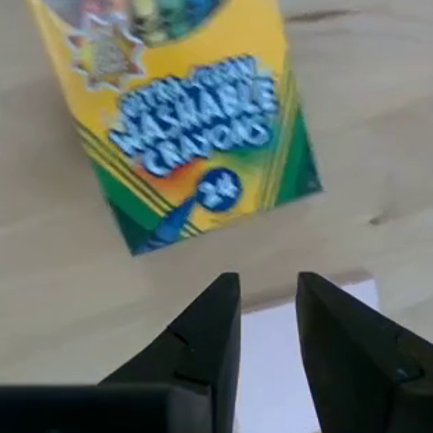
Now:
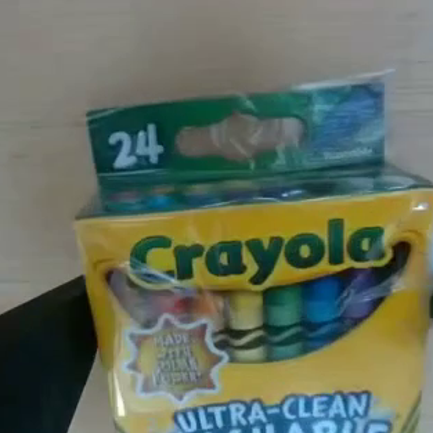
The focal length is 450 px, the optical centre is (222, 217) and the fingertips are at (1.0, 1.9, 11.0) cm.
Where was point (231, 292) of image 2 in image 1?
out of view
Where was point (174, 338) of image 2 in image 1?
[102, 34]
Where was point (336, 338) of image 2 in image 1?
[212, 11]
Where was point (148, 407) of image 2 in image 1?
[96, 99]
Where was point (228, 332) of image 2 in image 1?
[136, 20]
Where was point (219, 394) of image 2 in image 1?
[145, 78]
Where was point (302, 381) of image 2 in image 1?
[200, 54]
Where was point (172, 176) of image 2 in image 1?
out of view
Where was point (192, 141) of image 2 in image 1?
out of view
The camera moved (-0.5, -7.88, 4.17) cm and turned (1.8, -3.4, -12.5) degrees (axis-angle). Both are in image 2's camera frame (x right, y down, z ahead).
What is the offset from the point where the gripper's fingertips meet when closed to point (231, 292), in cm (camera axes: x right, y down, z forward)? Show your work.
Same point in image 1: out of view, so can't triangulate
Depth by eye ≈ 8.8 cm
Right of the camera = (x - centre x) · depth / focal length = (231 - 222) · 8.8 / 450 = 0.2 cm
Down from the camera = (y - centre y) · depth / focal length = (292 - 217) · 8.8 / 450 = 1.5 cm
Offset = (right, down, depth) - fingertips = (0.2, 1.5, 8.8) - (1.0, 1.9, 11.0) = (-0.8, -0.4, -2.2) cm
Between the fingers? maybe
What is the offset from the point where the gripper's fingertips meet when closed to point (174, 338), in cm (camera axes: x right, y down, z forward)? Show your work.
Same point in image 1: (102, 34)
Lens distortion: small
With the camera's turn undone = (102, 34) rotated by (-1.8, 3.4, 12.5) degrees = (171, 34)
Disparity in y = 34 - 338 = -304 px
Pixels from centre = 34 - 217 = -183 px
Depth = (focal length · move down - pixels from centre · move ahead) / disparity = (450 · (-7.88) - (-183) · 4.17) / (-304) = (-3546 - (-763.11)) / (-304) = -2782.89 / (-304) = 9.2 cm
Right of the camera = (x - centre x) · depth / focal length = (174 - 222) · 9.2 / 450 = -1.0 cm
Down from the camera = (y - centre y) · depth / focal length = (338 - 217) · 9.2 / 450 = 2.5 cm
Offset = (right, down, depth) - fingertips = (-1.0, 2.5, 9.2) - (1.0, 1.9, 11.0) = (-2.0, 0.6, -1.8) cm
Between the fingers? yes
